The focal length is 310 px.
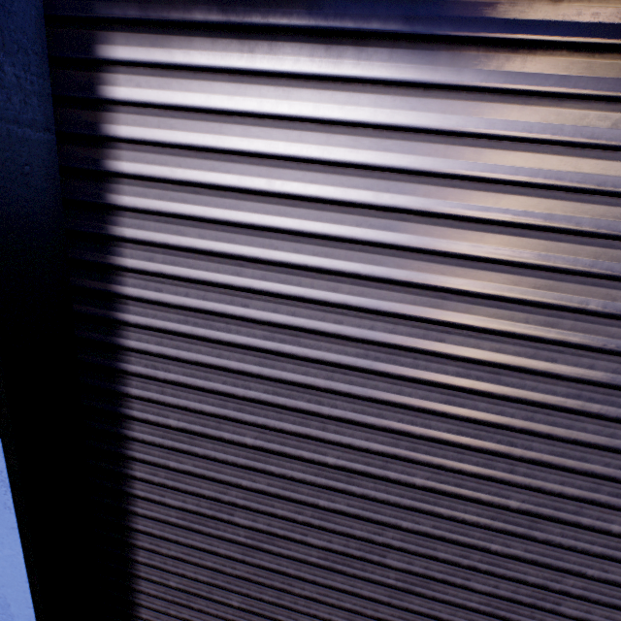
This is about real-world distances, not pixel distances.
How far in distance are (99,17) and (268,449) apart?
195 centimetres

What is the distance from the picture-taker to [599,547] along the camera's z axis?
1.40m

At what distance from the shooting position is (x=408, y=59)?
105 cm

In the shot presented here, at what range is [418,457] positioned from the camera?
4.73 ft

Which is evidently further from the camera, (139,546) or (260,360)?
(139,546)

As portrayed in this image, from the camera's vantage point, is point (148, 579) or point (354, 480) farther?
point (148, 579)

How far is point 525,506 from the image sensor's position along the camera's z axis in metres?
1.41

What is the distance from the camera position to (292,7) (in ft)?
3.49

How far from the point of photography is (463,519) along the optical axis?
149cm

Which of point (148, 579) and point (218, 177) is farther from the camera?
point (148, 579)

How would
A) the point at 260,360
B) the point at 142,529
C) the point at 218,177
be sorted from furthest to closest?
the point at 142,529 → the point at 260,360 → the point at 218,177

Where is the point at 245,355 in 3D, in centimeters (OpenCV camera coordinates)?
(-31, 21, 146)

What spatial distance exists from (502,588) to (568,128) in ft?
6.77

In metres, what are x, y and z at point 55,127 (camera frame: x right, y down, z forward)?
(-1.09, -0.78, 1.33)

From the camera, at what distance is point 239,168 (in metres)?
1.24

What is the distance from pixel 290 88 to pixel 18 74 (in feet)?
3.37

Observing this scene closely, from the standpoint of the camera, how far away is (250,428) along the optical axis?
5.13ft

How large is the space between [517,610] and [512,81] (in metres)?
2.37

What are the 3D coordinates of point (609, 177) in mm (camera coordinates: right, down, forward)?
(997, -444, 1034)

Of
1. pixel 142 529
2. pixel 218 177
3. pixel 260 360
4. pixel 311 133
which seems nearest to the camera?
pixel 311 133

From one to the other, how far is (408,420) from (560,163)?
1126 millimetres

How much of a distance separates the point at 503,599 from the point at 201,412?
5.89ft

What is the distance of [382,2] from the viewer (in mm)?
1018
